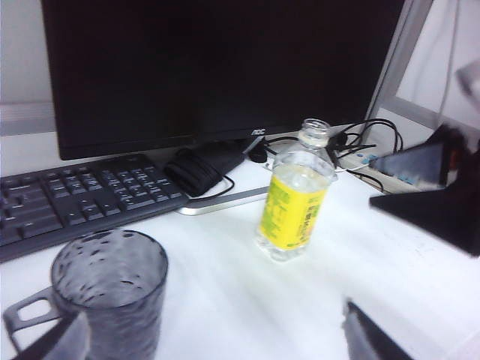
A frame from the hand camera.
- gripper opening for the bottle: 2 inches
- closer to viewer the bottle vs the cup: the cup
